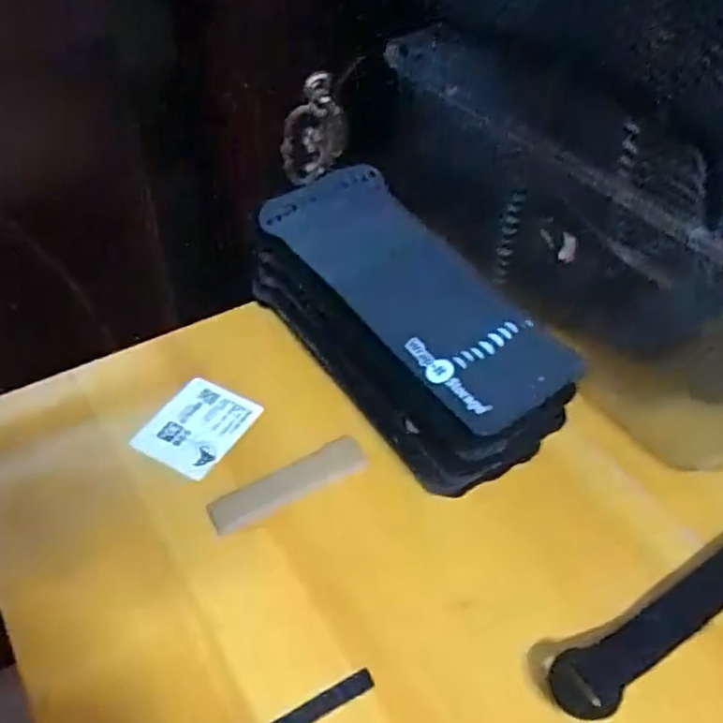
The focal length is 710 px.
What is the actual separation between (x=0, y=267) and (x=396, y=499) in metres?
0.30

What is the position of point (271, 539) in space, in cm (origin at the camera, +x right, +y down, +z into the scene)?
(-4.5, 8.8, 35.3)

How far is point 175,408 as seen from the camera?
414mm

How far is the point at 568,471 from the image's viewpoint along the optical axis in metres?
0.38

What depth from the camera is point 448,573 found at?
1.121ft

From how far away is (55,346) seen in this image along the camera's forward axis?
1.702 feet

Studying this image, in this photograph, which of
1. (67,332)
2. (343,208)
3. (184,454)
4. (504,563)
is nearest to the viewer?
(504,563)

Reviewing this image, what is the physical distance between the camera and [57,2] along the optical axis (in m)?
0.39

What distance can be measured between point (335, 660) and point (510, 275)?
25.2cm

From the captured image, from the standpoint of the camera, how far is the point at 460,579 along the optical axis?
340 millimetres

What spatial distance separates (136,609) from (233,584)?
44mm

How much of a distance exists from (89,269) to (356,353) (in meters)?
0.22

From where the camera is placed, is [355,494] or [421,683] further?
[355,494]

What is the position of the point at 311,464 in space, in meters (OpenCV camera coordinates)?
(-0.027, 0.056, 0.388)

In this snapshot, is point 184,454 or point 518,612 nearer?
point 518,612

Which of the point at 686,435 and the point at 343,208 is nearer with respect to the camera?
the point at 686,435

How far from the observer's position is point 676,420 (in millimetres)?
411

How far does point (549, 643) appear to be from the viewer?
32.2 cm

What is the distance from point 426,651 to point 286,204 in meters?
0.27

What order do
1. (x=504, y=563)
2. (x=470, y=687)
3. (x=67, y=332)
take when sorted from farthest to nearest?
(x=67, y=332) > (x=504, y=563) > (x=470, y=687)

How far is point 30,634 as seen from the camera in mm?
311

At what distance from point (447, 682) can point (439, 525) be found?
7.7cm

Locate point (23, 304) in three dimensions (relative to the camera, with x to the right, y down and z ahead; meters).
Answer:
(-0.232, -0.039, 0.491)
